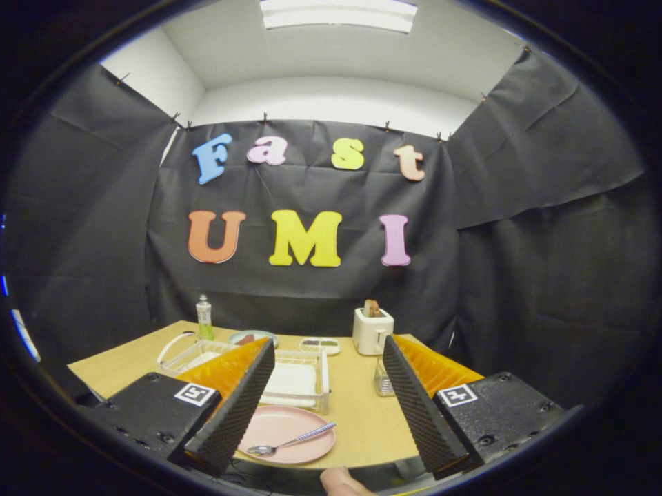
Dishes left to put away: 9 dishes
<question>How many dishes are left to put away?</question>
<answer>There are 9 dishes left to put away.</answer>
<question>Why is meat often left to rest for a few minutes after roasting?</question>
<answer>Resting helps the meat keep its juices when it is cut.</answer>
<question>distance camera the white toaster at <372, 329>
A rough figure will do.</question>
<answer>about 72 cm</answer>
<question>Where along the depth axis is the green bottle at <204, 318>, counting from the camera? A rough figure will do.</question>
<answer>about 71 cm</answer>
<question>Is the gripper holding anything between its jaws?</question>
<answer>No, the jaws are open and not holding anything.</answer>
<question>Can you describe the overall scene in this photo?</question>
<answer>A wide-angle view shows a two-jawed gripper in front of a light wooden table set with kitchen items such as a plate, a rack, a bottle and a toaster. Black cloth hangs around the table as a backdrop, with colourful letters fixed to it. A bright light panel is on the ceiling above.</answer>
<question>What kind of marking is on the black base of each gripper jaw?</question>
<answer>A black-and-white square marker</answer>
